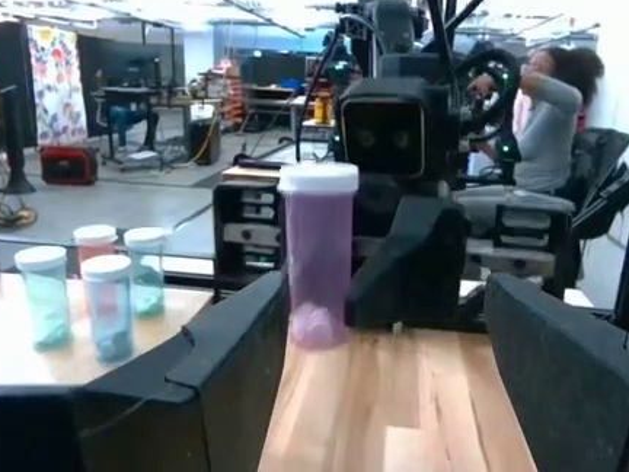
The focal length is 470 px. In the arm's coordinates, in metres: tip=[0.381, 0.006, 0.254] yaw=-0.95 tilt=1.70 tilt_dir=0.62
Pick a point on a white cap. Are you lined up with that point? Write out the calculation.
White cap: pixel (41, 258)
Going straight down, the gripper lands: below the picture
Gap right in the picture ≈ -0.202 m
Gap up in the picture ≈ 0.174 m
Picture right, in the arm's axes = (cos(yaw), sin(yaw)) = (cos(-0.95), sin(-0.95)) = (0.582, -0.813)
Picture up, in the arm's axes = (-sin(yaw), cos(yaw)) = (0.813, 0.582)
Move = gap right × picture right + gap up × picture up = -0.202 × (0.582, -0.813) + 0.174 × (0.813, 0.582) = (0.024, 0.265) m
Target = tip + move = (0.381, 0.006) + (0.024, 0.265) = (0.405, 0.271) m
Distance to move = √(0.024² + 0.265²) = 0.266 m
Lined up (within 0.02 m)? 0.266 ≥ 0.02, so no
